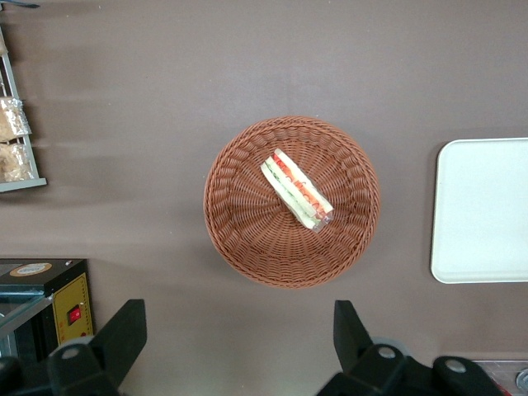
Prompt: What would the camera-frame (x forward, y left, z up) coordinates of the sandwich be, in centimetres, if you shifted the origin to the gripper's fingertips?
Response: (32.3, -5.9, 7.2)

